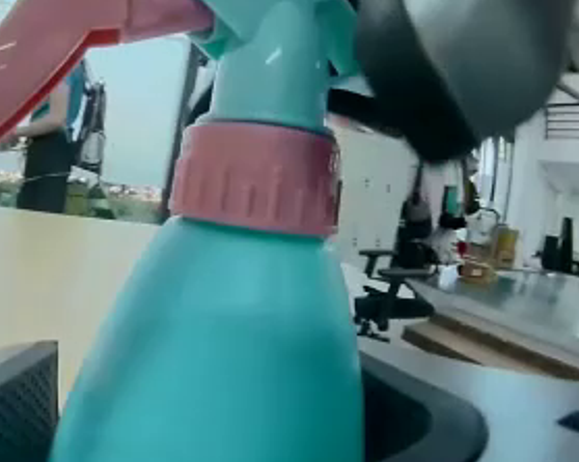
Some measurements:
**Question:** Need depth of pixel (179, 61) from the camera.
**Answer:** Roughly 2.15 meters from the viewpoint.

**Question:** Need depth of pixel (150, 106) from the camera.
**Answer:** Roughly 2.11 meters from the viewpoint.

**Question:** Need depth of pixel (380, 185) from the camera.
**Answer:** Roughly 2.61 meters from the viewpoint.

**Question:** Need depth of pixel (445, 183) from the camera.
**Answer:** Roughly 3.35 meters from the viewpoint.

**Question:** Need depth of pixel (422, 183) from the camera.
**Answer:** Roughly 3.33 meters from the viewpoint.

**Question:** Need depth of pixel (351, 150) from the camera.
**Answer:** Roughly 2.34 meters from the viewpoint.

